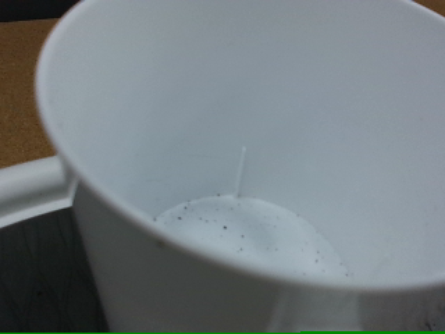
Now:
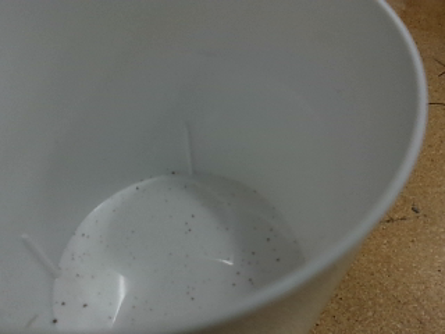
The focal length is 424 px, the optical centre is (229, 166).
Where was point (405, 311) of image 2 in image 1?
out of view
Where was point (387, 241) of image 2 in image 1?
out of view
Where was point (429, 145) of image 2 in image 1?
out of view
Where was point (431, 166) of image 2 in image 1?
out of view
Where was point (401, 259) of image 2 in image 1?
out of view
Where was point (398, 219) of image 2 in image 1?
out of view
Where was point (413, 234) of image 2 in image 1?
out of view
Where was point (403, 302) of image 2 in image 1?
out of view
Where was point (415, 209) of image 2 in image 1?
out of view
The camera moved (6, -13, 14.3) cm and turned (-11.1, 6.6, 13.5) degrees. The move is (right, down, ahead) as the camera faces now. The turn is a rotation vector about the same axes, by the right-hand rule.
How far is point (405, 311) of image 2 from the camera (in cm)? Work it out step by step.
In image 1: out of view, so can't triangulate
Depth by eye ≈ 25.7 cm
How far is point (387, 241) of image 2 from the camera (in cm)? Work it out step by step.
In image 1: out of view, so can't triangulate
Depth by eye ≈ 28.5 cm
